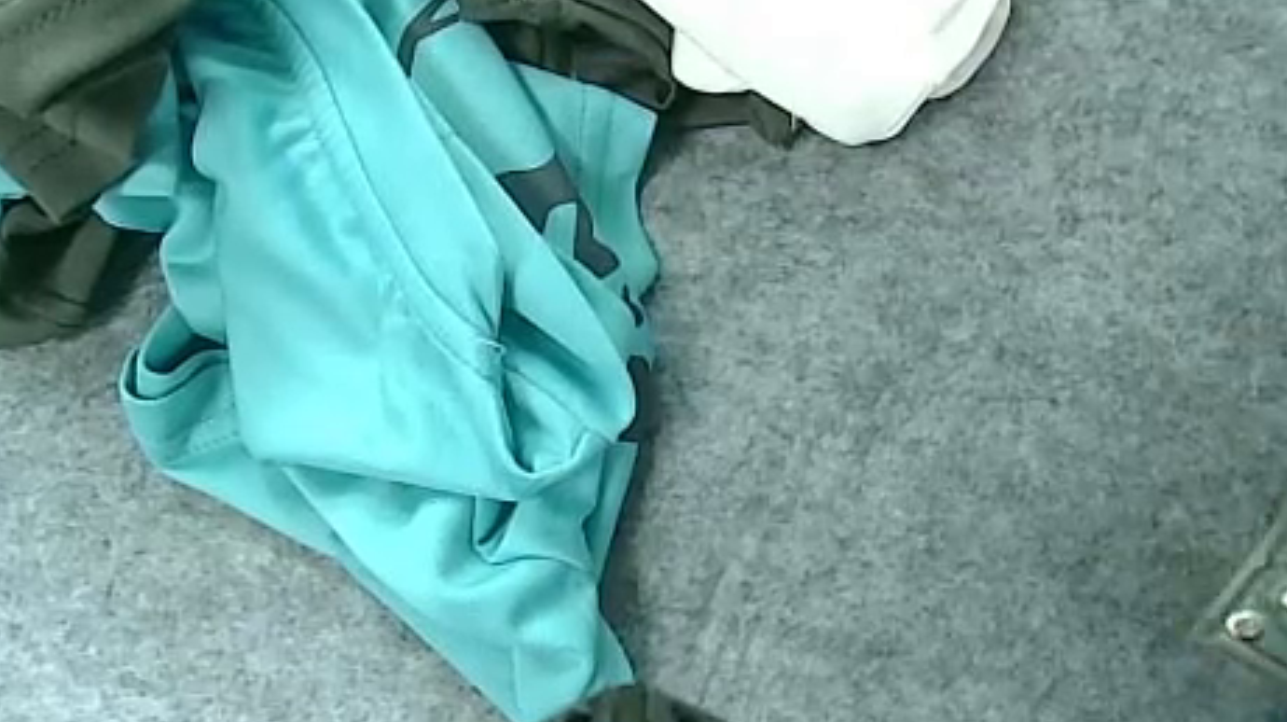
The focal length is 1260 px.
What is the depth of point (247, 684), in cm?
30.9
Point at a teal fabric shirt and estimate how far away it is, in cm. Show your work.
Pixel: (401, 340)
Endpoints: (170, 299), (640, 221)
Apparent size = sqrt((640 - 170)**2 + (299 - 221)**2) = 476 px
True size ~ 11.4 cm
Distance = focal length * true size / apparent size = 1260 * 11.4 / 476 = 30.2 cm
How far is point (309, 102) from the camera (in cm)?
28.4
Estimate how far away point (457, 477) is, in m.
0.27
